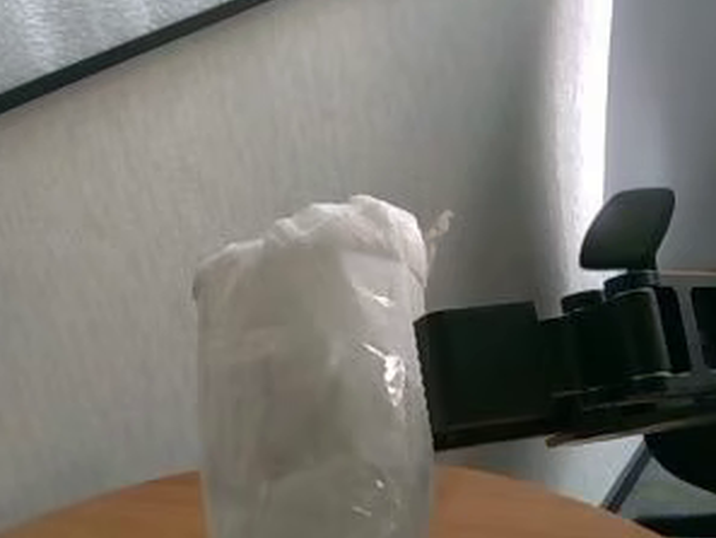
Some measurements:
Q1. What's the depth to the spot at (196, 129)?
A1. 754 mm

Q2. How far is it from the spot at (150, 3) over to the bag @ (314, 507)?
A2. 589 mm

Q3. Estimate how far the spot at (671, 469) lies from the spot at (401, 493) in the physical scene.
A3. 1030 mm

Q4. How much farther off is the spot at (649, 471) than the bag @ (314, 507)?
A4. 1601 mm

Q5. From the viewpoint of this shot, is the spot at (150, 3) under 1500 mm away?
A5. Yep

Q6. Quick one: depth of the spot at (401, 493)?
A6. 153 mm

